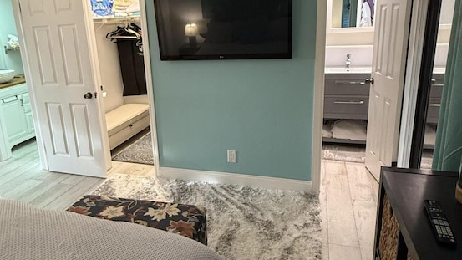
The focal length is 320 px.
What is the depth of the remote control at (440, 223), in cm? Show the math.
Edges: (429, 200), (449, 247)
Real size across the line of sight ≈ 17.6 cm
Size in pixels = √((449 − 429)² + (247 − 200)²) = 51 px
Distance = focal length × real size ÷ size in pixels = 320 × 17.6 ÷ 51 = 110.4 cm
